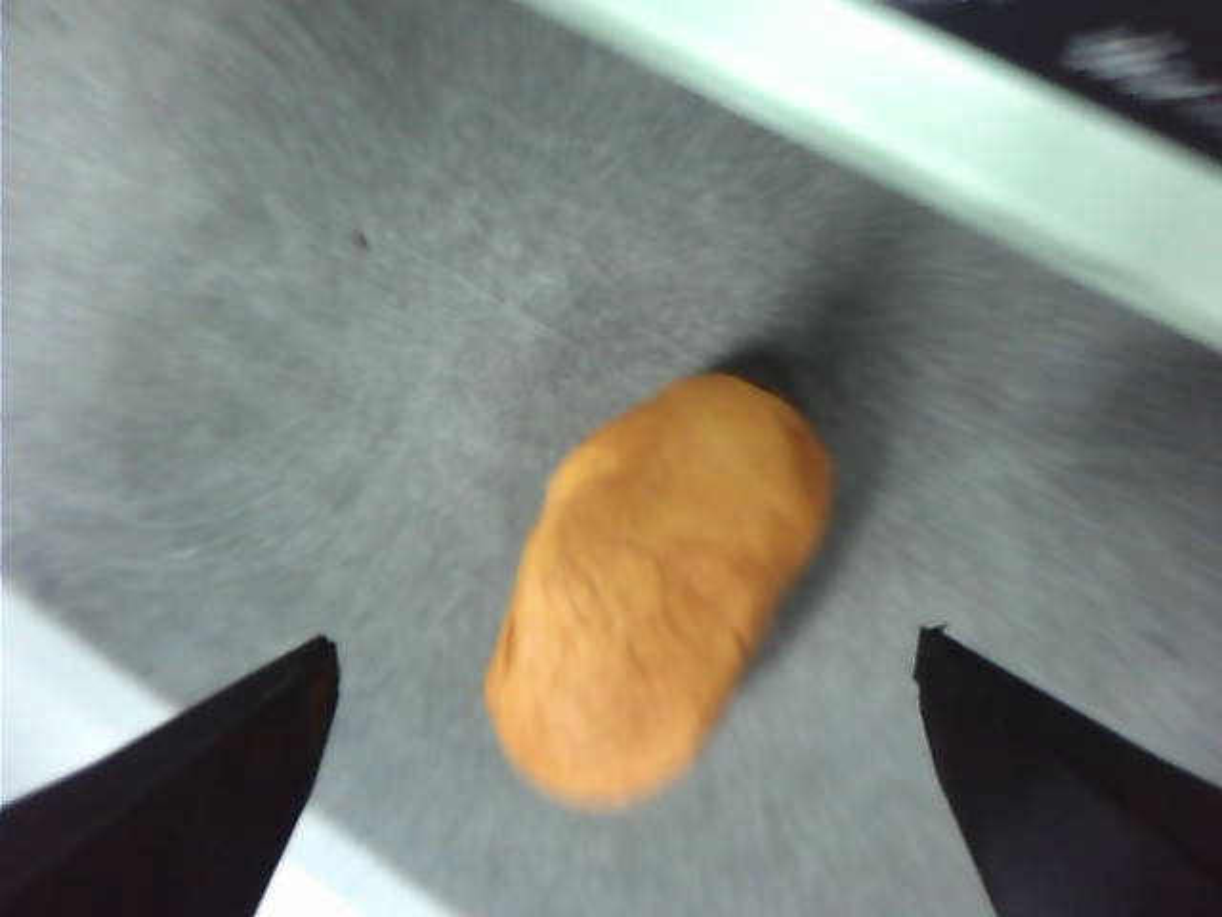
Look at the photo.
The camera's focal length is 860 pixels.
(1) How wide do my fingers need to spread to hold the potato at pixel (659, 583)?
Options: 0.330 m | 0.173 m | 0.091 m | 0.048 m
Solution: 0.048 m
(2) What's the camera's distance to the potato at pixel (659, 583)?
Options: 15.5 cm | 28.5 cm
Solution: 15.5 cm
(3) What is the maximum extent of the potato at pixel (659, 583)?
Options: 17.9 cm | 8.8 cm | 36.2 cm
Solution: 8.8 cm
